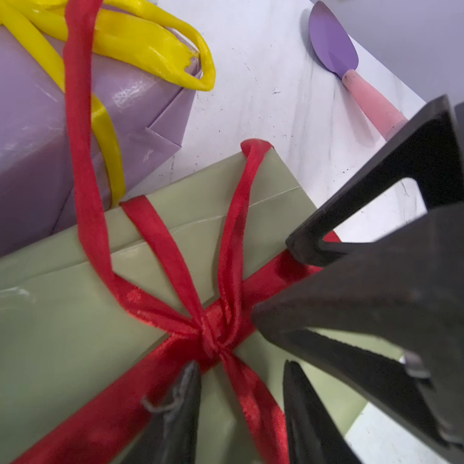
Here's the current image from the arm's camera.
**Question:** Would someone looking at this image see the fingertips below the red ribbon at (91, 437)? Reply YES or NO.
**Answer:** NO.

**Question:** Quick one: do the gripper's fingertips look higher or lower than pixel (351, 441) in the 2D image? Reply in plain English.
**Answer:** The gripper's fingertips are higher in the 2D image.

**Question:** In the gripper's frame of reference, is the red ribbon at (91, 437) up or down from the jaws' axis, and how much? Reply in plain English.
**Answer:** You need 0.003 m down.

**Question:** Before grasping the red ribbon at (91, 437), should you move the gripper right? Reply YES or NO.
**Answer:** NO

